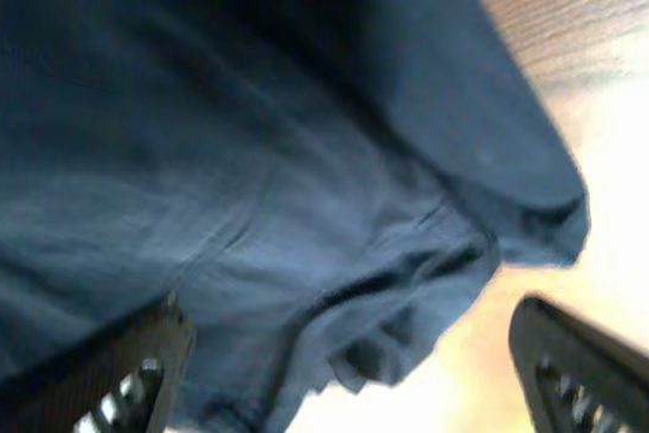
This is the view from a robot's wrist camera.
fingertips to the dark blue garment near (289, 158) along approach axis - 3 inches.
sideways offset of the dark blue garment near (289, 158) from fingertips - Left by 1 inch.
